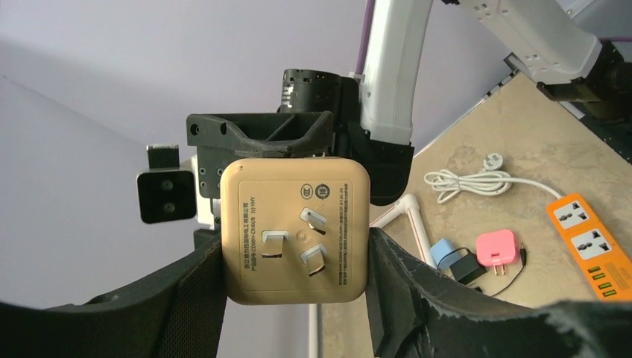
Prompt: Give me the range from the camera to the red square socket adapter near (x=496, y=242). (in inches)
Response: 21.2 inches

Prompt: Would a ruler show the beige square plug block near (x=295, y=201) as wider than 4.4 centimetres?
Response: yes

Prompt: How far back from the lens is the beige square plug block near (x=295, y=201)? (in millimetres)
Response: 125 millimetres

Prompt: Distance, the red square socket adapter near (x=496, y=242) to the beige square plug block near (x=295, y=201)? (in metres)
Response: 0.523 metres

